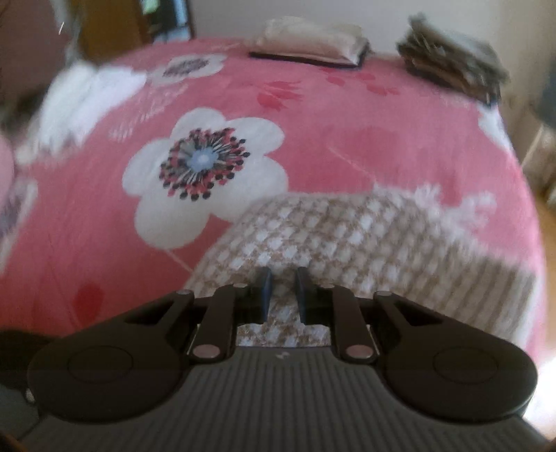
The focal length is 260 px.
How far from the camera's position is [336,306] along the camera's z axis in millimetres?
82

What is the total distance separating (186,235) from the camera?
10.21 inches

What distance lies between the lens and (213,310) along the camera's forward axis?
77 mm

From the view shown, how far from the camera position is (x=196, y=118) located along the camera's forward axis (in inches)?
15.65

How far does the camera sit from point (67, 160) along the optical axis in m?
0.363

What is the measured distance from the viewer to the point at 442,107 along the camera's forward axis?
1.297ft

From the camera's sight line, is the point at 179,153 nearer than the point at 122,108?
Yes

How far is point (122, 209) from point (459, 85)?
2.072 ft

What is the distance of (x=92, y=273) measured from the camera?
23.1 cm

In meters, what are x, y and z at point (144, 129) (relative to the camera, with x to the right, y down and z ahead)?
(-0.242, -0.156, 0.392)

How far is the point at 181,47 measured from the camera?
78.7cm

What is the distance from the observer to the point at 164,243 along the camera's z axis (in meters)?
0.254

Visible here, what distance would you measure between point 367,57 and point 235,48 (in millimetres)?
398

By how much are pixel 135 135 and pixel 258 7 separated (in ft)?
5.043

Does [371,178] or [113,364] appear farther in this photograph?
[371,178]

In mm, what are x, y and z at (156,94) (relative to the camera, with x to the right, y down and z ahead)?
(-282, -280, 489)

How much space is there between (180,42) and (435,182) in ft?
3.561

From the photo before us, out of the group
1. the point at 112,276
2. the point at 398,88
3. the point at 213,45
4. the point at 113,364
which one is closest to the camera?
the point at 113,364

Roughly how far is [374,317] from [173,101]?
51.8cm

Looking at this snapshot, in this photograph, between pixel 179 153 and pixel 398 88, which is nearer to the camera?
pixel 179 153

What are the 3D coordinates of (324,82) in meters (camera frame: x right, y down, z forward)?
(0.086, -0.271, 0.465)

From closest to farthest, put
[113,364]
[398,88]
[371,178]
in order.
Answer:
[113,364], [371,178], [398,88]

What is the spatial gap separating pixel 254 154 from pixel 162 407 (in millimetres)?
318
